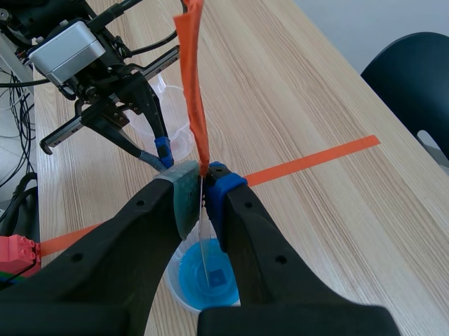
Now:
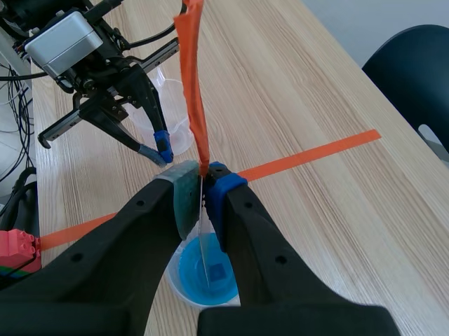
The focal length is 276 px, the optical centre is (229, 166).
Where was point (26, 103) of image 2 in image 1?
[27, 109]
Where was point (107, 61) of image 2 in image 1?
[109, 68]
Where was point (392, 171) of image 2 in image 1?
[391, 176]
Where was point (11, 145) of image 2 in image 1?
[12, 150]
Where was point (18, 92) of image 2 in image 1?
[20, 98]
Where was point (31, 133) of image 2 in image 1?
[32, 138]
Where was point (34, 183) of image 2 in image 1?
[35, 188]
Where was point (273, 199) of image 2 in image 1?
[273, 205]
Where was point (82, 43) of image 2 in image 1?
[85, 52]
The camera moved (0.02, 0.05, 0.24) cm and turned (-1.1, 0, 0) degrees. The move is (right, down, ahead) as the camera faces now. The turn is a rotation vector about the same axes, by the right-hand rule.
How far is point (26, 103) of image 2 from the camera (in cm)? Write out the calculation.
Match in image 1: (27, 109)
Lens distortion: small
With the camera's turn undone = (27, 109) rotated by (1.1, 0, 0) degrees = (26, 103)
Shift in x = 26 - 26 = 0 px, too small to triangulate
Depth by eye ≈ 126.0 cm
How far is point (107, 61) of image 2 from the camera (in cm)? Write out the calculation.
Match in image 1: (109, 68)
Lens distortion: small
With the camera's turn undone = (109, 68) rotated by (1.1, 0, 0) degrees = (108, 62)
Shift in x = 108 - 107 = 1 px, too small to triangulate
Depth by eye ≈ 26.2 cm
